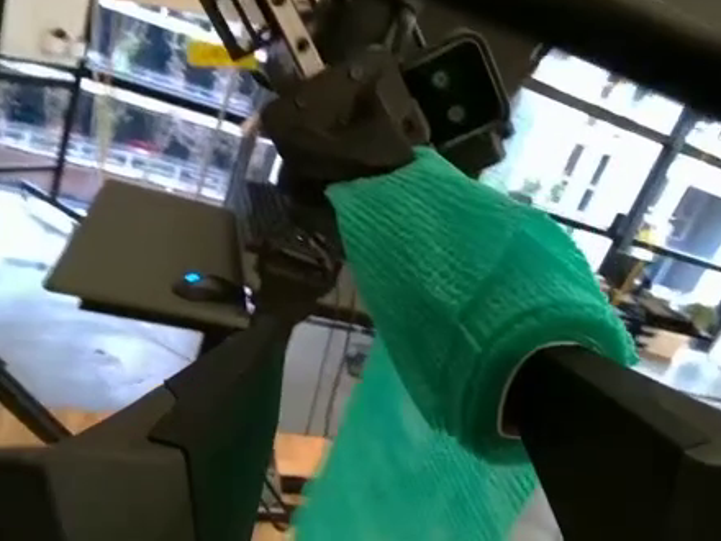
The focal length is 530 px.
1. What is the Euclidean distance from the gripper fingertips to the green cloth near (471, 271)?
2.2 cm
